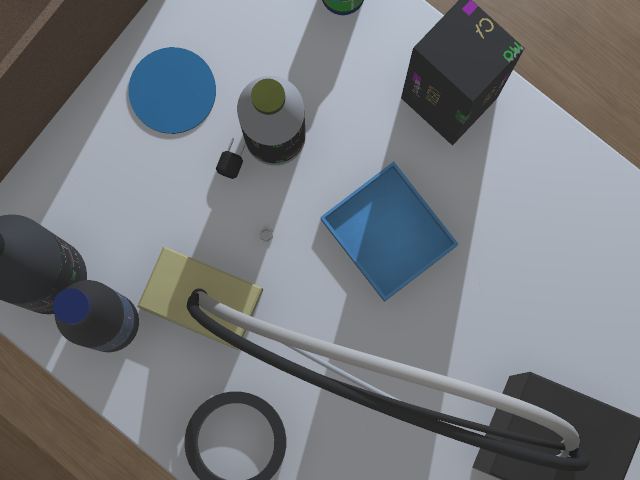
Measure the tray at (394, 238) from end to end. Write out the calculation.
Actual span ≈ 10.5 cm
Edges: (357, 189), (421, 272)
Apparent span = √((421 - 357)² + (272 - 189)²) = 105 px
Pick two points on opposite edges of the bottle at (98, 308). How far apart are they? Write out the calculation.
Actual span ≈ 5.7 cm
Edges: (80, 345), (109, 288)
Apparent span = √((109 - 80)² + (345 - 288)²) = 64 px
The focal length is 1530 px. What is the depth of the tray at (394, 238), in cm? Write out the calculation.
Distance = focal length × actual span / apparent span = 1530 × 10.5 / 105 = 153.0 cm
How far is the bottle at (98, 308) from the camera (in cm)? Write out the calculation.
Distance = focal length × actual span / apparent span = 1530 × 5.7 / 64 = 136.3 cm
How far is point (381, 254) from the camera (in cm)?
152.3
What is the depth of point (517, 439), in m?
1.291
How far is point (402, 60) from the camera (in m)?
1.548
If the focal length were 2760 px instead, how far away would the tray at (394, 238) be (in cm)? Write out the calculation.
Distance = focal length × actual span / apparent span = 2760 × 10.5 / 105 = 276.0 cm
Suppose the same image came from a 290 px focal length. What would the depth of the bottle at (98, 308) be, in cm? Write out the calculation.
Distance = focal length × actual span / apparent span = 290 × 5.7 / 64 = 25.8 cm
